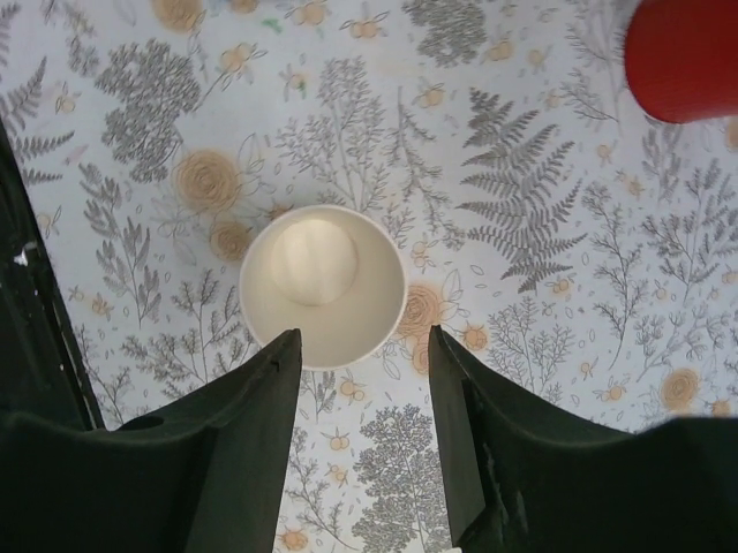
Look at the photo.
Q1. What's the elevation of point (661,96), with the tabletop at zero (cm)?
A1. ~2.0 cm

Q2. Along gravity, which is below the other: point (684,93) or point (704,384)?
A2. Point (704,384)

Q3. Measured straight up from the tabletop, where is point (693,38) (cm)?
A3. ~5.6 cm

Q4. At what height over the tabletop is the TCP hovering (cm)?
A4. ~17.9 cm

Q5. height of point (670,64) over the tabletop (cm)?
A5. ~3.7 cm

